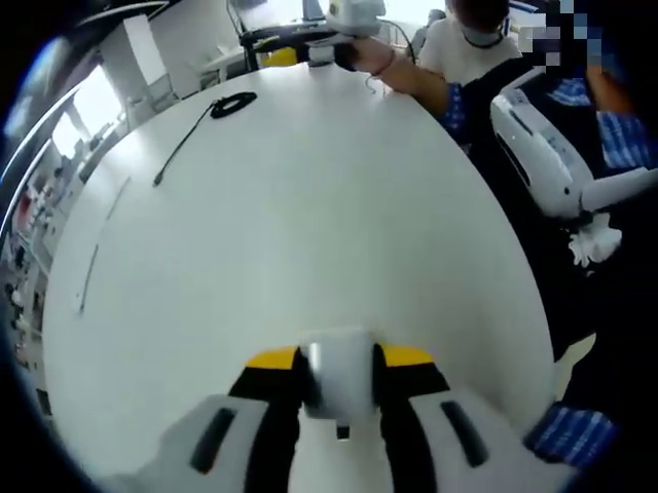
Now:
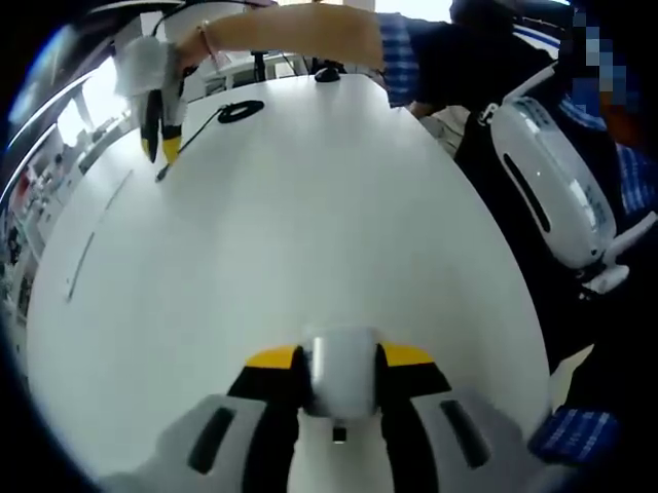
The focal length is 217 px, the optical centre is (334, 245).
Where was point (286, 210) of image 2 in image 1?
[283, 206]
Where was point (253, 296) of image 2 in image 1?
[254, 298]
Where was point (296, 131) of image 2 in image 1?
[291, 121]
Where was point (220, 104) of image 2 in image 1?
[212, 99]
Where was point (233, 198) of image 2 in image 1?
[230, 197]
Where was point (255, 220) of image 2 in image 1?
[252, 219]
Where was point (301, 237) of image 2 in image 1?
[299, 235]
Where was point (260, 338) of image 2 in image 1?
[263, 340]
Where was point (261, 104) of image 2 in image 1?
[254, 95]
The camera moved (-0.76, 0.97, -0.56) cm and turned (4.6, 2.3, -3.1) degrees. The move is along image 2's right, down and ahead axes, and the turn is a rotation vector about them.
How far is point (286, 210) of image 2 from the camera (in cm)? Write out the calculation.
Match in image 1: (283, 206)
Lens distortion: small
Corrected for the turn = (283, 206) rotated by (-4.6, -2.3, 3.1) degrees = (276, 221)
Shift in y = 221 - 210 = 11 px
Pixels from centre = 221 - 245 = -24 px
Depth = (focal length × move down - pixels from centre × move ahead) / shift = (217 × 0.97 - (-24) × (-0.56)) / 11 = (210.49 - 13.44) / 11 = 197.05 / 11 = 17.9 cm
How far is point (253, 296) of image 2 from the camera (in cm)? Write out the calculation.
Match in image 1: (254, 298)
Lens distortion: small
Corrected for the turn = (254, 298) rotated by (-4.6, -2.3, 3.1) degrees = (239, 313)
Shift in y = 313 - 296 = 17 px
Pixels from centre = 313 - 245 = 68 px
Depth = (focal length × move down - pixels from centre × move ahead) / shift = (217 × 0.97 - 68 × (-0.56)) / 17 = (210.49 - (-38.08)) / 17 = 248.57 / 17 = 14.6 cm
